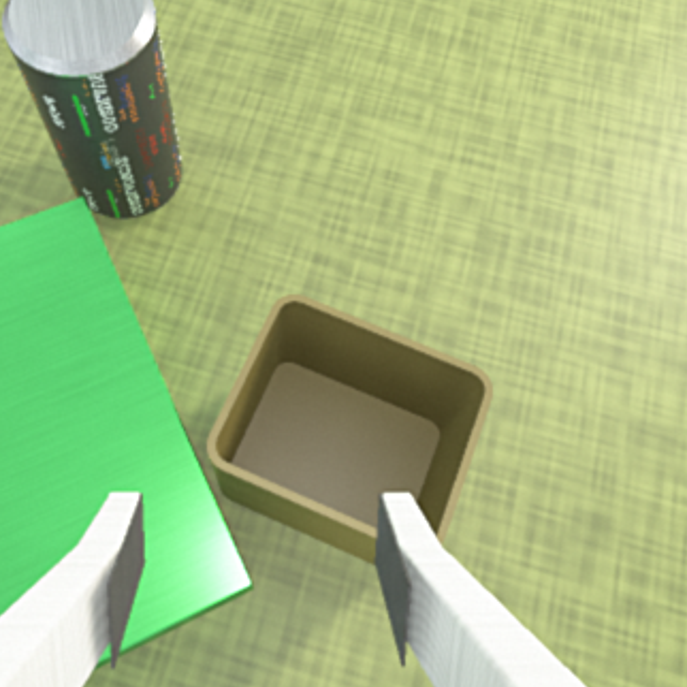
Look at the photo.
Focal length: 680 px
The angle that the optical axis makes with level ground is 68 deg.
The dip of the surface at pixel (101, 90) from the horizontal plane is 90 deg.
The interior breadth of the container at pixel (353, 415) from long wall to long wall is 7.6 cm.
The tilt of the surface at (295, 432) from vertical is 90 deg.
